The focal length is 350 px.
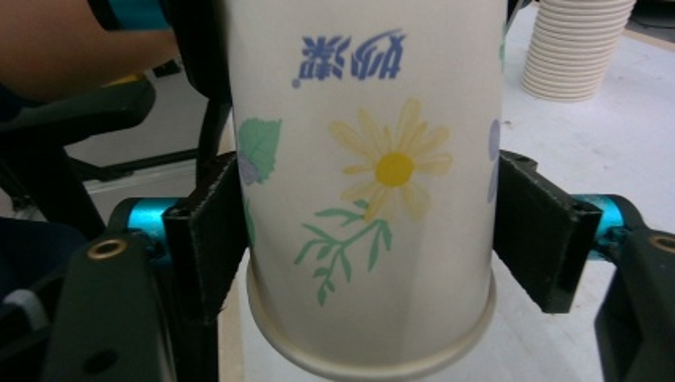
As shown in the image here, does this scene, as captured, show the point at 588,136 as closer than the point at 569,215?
No

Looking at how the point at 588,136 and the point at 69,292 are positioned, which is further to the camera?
the point at 588,136

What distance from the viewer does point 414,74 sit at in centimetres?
6.5

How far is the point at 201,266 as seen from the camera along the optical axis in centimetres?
7.7

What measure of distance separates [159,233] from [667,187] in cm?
31.7

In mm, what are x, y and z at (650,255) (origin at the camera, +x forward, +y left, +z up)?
(66, -60, -12)

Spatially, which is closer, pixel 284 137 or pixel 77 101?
pixel 284 137

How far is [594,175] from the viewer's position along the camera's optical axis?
0.26 m

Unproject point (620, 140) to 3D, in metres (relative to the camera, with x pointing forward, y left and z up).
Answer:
(0.285, -0.235, 0.041)

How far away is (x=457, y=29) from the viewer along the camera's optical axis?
6.4 centimetres

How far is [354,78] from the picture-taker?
0.07m

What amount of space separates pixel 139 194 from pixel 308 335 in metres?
1.44

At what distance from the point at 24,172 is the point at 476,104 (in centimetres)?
48.5

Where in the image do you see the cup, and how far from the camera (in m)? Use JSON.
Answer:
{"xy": [374, 183], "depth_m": 0.071}

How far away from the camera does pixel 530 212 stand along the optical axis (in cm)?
8.8

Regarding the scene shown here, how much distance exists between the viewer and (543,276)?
8.3 cm

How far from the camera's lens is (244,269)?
9.04 inches

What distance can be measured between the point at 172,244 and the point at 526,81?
0.39m
